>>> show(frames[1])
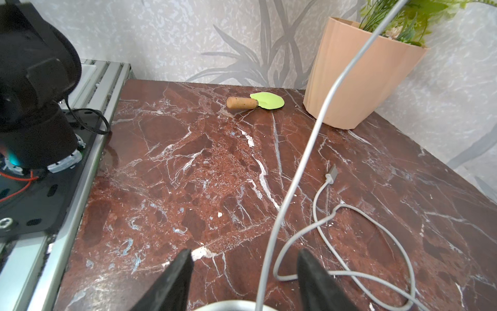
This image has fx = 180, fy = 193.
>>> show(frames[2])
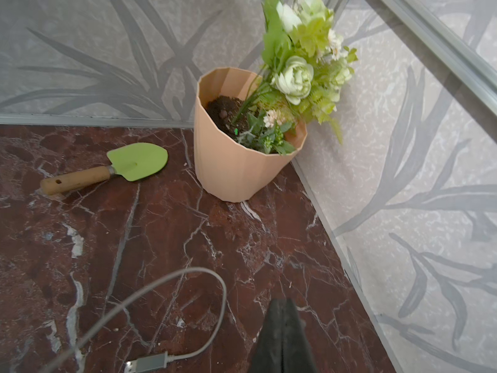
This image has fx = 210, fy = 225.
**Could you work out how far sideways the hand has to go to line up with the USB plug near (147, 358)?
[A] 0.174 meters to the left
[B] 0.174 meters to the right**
A

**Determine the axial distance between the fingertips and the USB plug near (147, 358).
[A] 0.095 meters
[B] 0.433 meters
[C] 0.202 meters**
A

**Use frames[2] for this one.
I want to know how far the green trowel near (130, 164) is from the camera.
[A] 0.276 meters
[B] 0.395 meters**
B

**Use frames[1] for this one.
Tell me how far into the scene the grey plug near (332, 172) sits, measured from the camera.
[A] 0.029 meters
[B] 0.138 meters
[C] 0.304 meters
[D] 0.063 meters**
C

